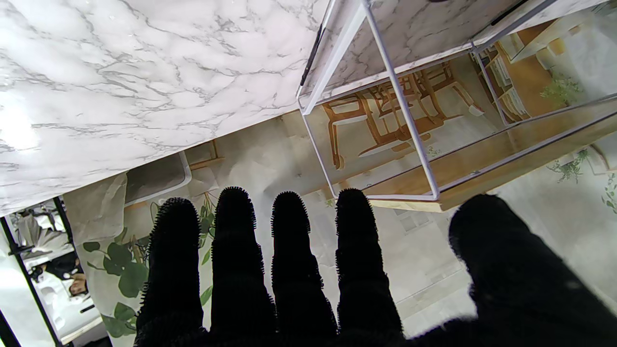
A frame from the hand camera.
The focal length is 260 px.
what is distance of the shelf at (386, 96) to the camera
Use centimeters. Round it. Roughly 89 cm.
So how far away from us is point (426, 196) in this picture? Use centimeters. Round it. About 19 cm.
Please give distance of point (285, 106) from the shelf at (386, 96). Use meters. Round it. Looks like 0.55 m.
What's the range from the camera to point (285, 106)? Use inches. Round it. Its depth is about 18 in.
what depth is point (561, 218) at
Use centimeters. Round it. Around 82 cm.
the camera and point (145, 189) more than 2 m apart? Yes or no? no
